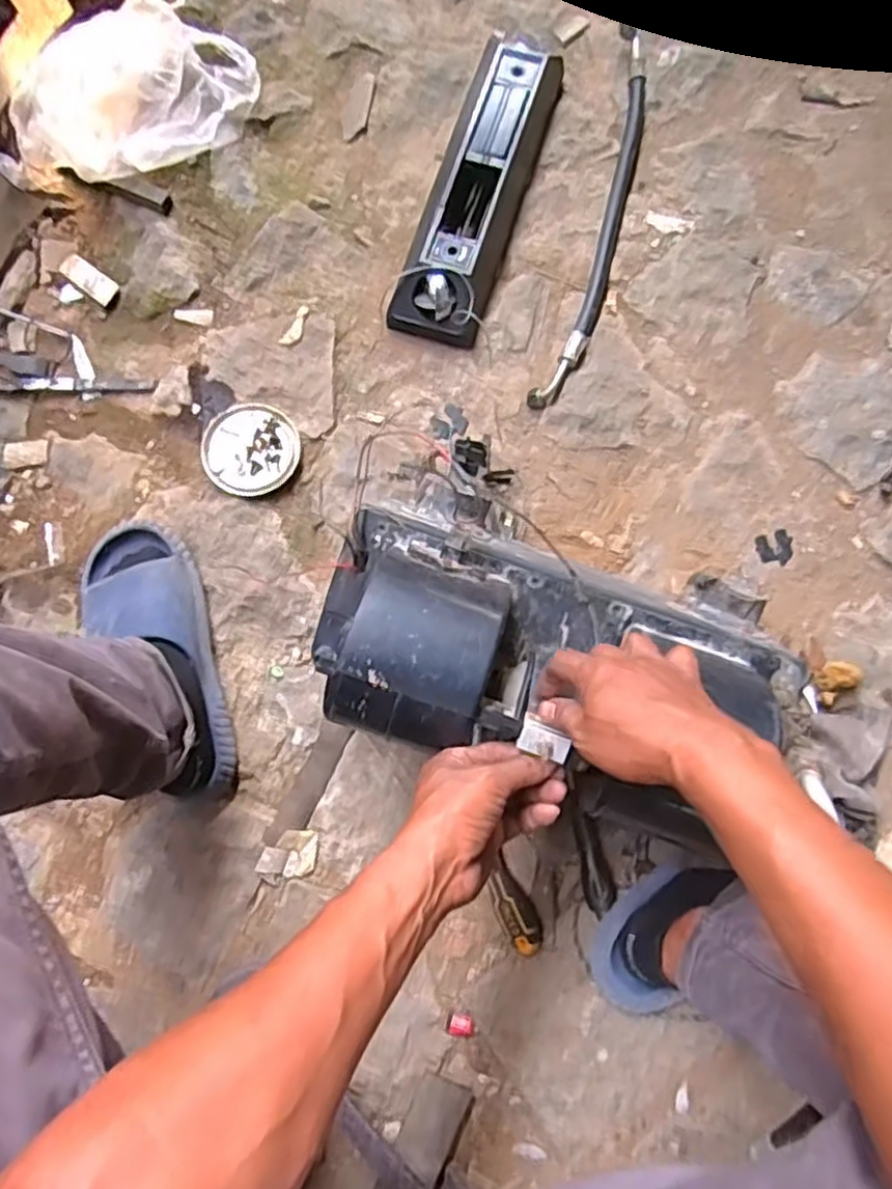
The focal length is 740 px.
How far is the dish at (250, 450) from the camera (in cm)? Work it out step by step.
Edge pixels: (200, 450), (301, 450)
True size: about 11.3 cm
Apparent size = 301 - 200 = 101 px
Distance from the camera = focal length * true size / apparent size = 740 * 11.3 / 101 = 82.8 cm
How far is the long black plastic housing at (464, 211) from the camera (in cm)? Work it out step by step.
Edge pixels: (533, 39), (424, 338)
True size: about 36.9 cm
Apparent size = sqrt((533 - 424)^2 + (338 - 39)^2) = 318 px
Distance from the camera = focal length * true size / apparent size = 740 * 36.9 / 318 = 85.9 cm
